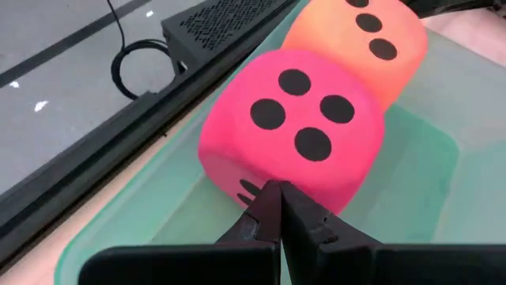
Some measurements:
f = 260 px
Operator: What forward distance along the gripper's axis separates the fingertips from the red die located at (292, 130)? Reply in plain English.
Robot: Roughly 0.7 centimeters ahead of the tips.
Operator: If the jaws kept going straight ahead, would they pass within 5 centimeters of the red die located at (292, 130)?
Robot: Yes
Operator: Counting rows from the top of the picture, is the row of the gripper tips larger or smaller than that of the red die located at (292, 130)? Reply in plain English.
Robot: The row number is larger for the gripper tips.
